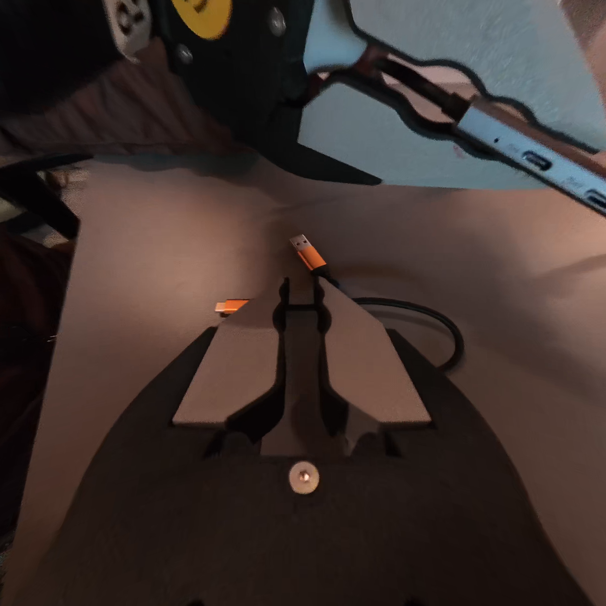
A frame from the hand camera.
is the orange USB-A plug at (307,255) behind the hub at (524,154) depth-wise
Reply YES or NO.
YES.
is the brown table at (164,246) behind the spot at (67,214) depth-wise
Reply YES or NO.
NO.
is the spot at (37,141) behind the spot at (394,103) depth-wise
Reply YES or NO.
YES.
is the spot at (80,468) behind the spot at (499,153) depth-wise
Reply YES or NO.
YES.
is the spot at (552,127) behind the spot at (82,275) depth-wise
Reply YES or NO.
NO.
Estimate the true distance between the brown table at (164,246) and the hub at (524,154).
Roughly 204mm.
